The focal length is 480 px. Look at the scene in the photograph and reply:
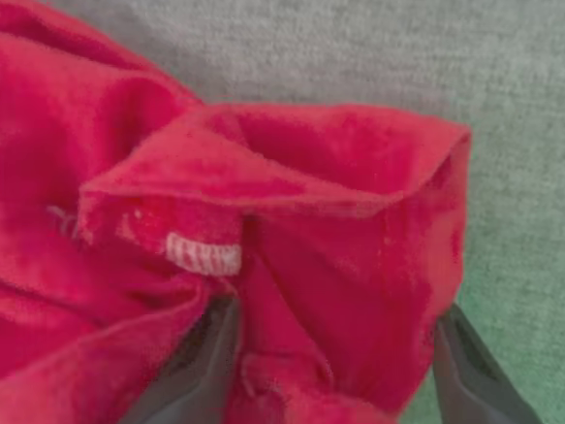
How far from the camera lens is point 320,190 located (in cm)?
8.1

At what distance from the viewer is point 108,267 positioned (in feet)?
0.332

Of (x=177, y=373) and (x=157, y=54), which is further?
(x=157, y=54)

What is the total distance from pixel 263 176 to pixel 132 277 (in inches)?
1.52

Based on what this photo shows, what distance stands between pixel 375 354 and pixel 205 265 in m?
0.040

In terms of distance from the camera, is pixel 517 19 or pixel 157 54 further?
pixel 157 54

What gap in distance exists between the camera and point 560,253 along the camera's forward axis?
8.7cm

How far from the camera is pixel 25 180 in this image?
0.325 feet

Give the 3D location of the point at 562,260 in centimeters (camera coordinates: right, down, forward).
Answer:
(5.4, 0.9, 8.7)

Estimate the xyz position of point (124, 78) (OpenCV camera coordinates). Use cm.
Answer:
(-2.9, -2.5, 9.3)

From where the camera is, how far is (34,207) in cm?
10.0

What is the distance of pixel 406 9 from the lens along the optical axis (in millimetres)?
89

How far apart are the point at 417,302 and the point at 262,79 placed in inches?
2.15

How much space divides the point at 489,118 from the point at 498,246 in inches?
0.98

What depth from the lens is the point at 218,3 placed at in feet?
0.328

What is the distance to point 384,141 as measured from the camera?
84 mm

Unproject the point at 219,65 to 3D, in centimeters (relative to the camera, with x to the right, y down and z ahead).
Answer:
(-1.3, -3.0, 10.2)

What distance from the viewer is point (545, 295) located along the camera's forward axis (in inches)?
3.52

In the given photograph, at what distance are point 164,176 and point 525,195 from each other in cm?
6.6

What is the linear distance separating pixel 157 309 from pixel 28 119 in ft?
0.145
